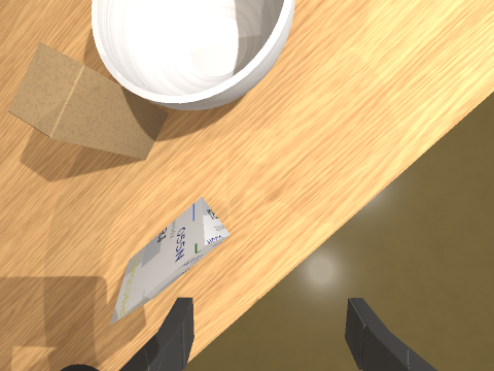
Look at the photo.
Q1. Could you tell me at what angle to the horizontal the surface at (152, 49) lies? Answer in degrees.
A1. 48

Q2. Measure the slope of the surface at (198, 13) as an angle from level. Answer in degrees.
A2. 33

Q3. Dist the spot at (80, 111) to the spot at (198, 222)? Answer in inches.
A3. 4

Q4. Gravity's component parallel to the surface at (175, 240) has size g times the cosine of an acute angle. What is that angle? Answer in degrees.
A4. 38

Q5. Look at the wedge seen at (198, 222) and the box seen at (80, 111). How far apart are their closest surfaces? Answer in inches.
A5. 2

